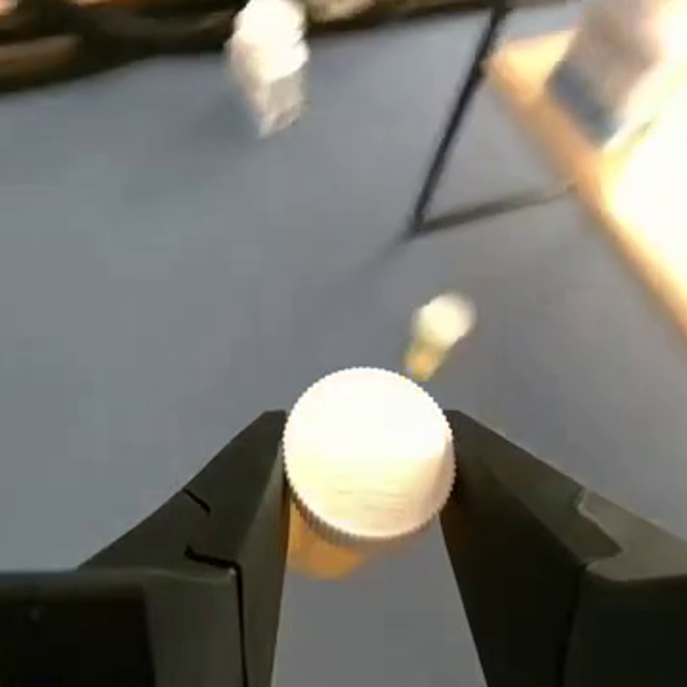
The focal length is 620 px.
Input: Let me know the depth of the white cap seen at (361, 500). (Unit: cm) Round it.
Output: 9 cm
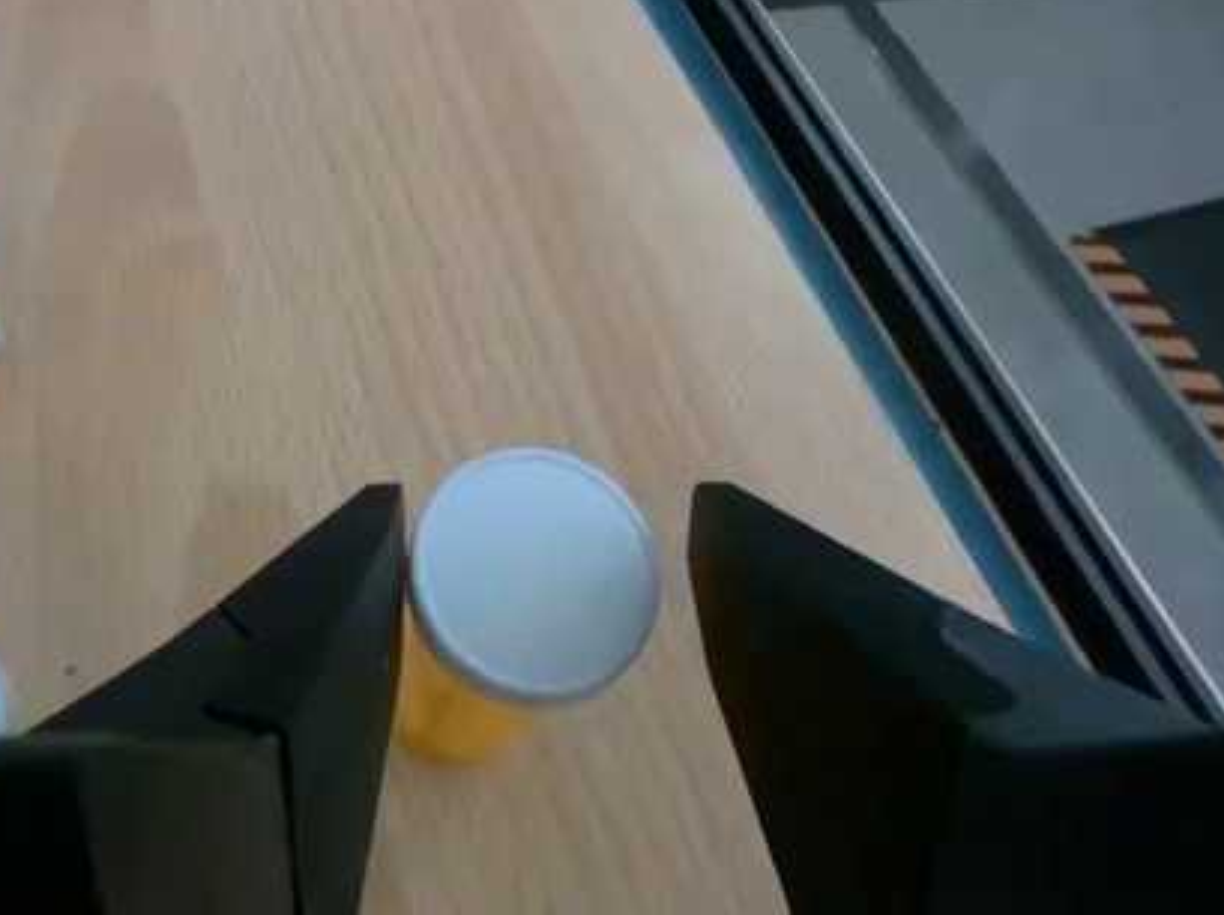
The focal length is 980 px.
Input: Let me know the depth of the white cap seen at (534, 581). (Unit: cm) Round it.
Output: 10 cm
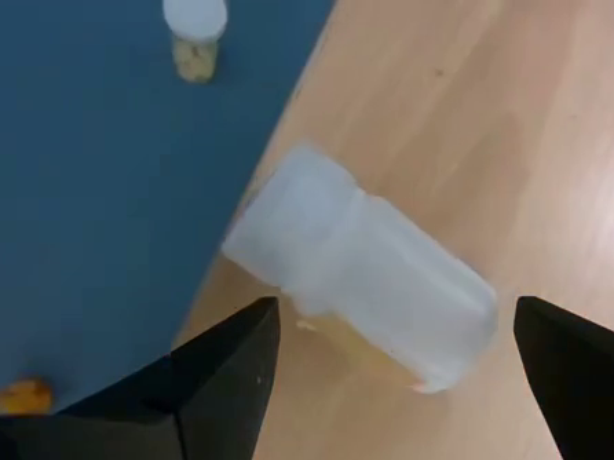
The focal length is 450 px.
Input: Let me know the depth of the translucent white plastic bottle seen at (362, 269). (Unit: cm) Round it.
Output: 10 cm
